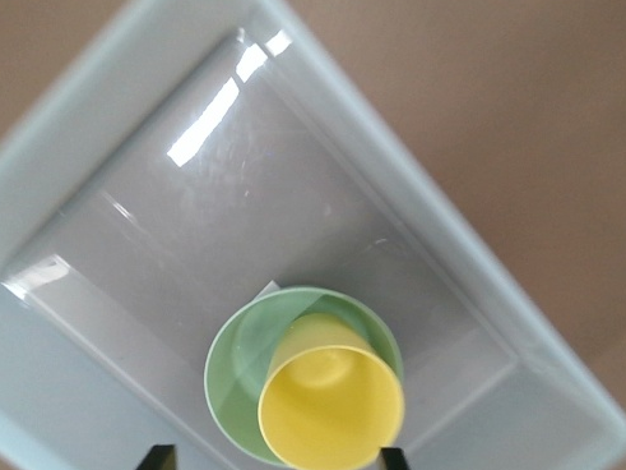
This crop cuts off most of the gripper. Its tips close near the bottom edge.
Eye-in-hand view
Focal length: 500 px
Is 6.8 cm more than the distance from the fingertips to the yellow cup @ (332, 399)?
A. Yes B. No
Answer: B.
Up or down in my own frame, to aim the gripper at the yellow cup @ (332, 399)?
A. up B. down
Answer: B.
